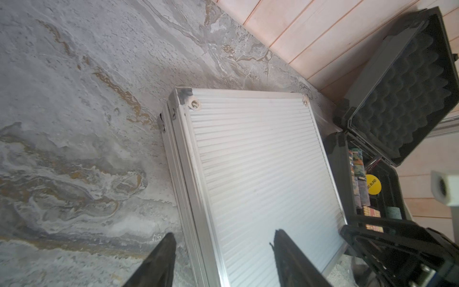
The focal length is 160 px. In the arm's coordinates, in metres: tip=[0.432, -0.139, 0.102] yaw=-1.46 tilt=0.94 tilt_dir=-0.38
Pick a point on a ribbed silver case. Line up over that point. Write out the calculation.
Ribbed silver case: pixel (254, 184)
Going straight down, the gripper lands at: (203, 230)
Offset right in the image ~ 0.045 m
Offset up in the image ~ 0.033 m
Image right, in the arm's axes = (cos(yaw), sin(yaw)) = (cos(-1.46), sin(-1.46)) = (0.111, -0.994)
Image up, in the arm's axes = (-sin(yaw), cos(yaw)) = (0.994, 0.111)
Move = offset right * image right + offset up * image up = 0.045 * (0.111, -0.994) + 0.033 * (0.994, 0.111) = (0.038, -0.041) m
Target = tip + move = (0.432, -0.139) + (0.038, -0.041) = (0.470, -0.180) m
Length of the move = sqrt(0.038**2 + (-0.041)**2) = 0.056 m
Lined up before the move (within 0.02 m)? 0.056 >= 0.02, so no
